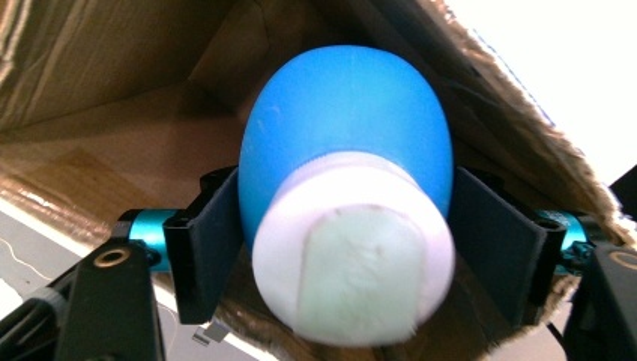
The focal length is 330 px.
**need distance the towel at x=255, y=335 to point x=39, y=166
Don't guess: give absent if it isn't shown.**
absent

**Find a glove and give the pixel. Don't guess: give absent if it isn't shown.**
absent

